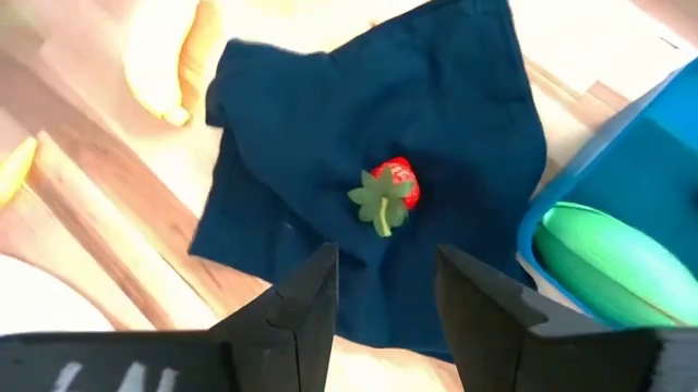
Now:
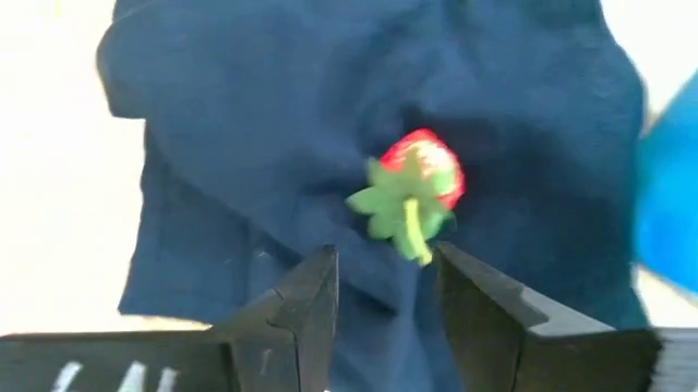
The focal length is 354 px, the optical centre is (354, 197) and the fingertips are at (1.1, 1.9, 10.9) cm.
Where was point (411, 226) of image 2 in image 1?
[382, 215]
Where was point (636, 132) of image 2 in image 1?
[539, 173]
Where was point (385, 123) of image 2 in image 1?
[376, 150]
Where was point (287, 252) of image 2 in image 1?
[304, 224]
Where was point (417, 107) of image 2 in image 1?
[398, 142]
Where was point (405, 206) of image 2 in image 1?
[381, 202]
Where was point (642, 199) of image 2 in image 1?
[532, 214]
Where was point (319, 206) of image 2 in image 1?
[328, 196]
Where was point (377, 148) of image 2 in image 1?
[369, 165]
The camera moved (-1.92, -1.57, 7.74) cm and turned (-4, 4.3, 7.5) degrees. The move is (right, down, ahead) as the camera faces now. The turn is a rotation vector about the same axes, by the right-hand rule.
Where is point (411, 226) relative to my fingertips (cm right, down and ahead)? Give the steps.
In image 1: (382, 215)
Lens distortion: small
Without the rotation = (382, 215) rotated by (4, -4.3, -7.5) degrees = (356, 188)
Parallax in x = 356 − 411 = -55 px
Pixels from centre = 356 − 354 = 2 px
Depth = (focal length × move right − pixels from centre × move ahead) / parallax = (354 × (-1.92) − 2 × 7.74) / (-55) = (-679.68 − 15.48) / (-55) = -695.16 / (-55) = 12.6 cm
Right of the camera = (x − centre x) × depth / focal length = (411 − 354) × 12.6 / 354 = 2.0 cm
Down from the camera = (y − centre y) × depth / focal length = (226 − 197) × 12.6 / 354 = 1.0 cm
Offset = (right, down, depth) − fingertips = (2.0, 1.0, 12.6) − (1.1, 1.9, 10.9) = (0.9, -0.9, 1.7) cm
Is that point where the fingertips would close? no
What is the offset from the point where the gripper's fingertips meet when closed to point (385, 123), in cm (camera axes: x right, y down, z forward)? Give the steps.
In image 1: (376, 150)
Lens distortion: small
Without the rotation = (376, 150) rotated by (4, -4.3, -7.5) degrees = (342, 124)
Parallax in x = 342 − 385 = -43 px
Pixels from centre = 342 − 354 = -12 px
Depth = (focal length × move right − pixels from centre × move ahead) / parallax = (354 × (-1.92) − (-12) × 7.74) / (-43) = (-679.68 − (-92.88)) / (-43) = -586.8 / (-43) = 13.6 cm
Right of the camera = (x − centre x) × depth / focal length = (385 − 354) × 13.6 / 354 = 1.2 cm
Down from the camera = (y − centre y) × depth / focal length = (123 − 197) × 13.6 / 354 = -2.8 cm
Offset = (right, down, depth) − fingertips = (1.2, -2.8, 13.6) − (1.1, 1.9, 10.9) = (0.1, -4.7, 2.7) cm
Is that point where the fingertips would close? no
